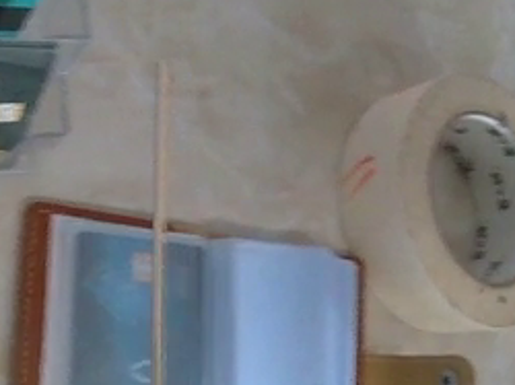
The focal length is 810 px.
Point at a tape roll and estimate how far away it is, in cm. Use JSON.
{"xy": [450, 186], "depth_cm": 40.4}
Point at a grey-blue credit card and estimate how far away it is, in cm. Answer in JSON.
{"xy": [114, 262], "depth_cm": 29.0}
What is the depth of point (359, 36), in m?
0.387
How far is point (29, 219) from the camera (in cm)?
28.2
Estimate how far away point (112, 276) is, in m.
0.288
